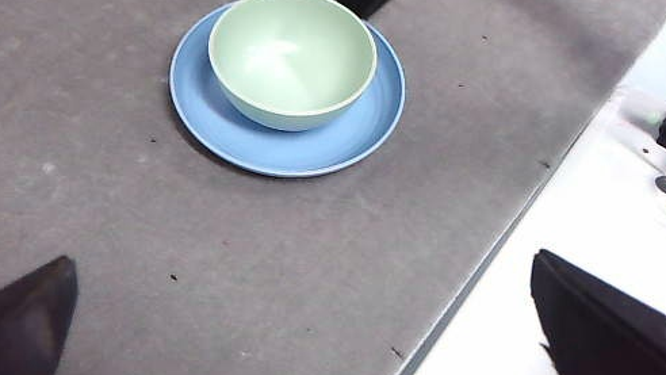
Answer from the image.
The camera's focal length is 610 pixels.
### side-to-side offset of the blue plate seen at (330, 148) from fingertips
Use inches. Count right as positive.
+0.7

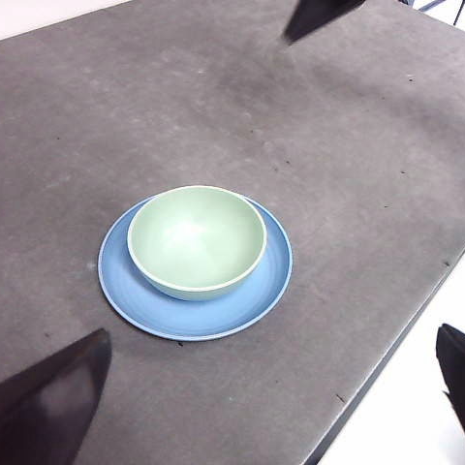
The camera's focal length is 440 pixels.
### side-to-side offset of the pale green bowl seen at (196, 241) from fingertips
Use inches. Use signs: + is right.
-3.6

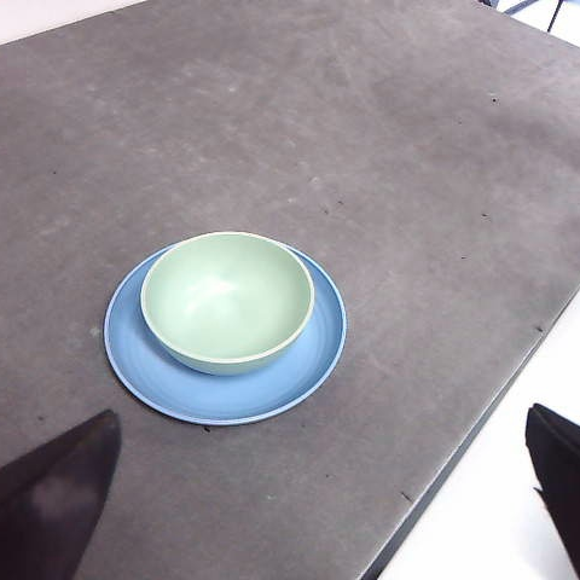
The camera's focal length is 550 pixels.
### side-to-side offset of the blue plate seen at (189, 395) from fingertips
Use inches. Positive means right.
-4.3

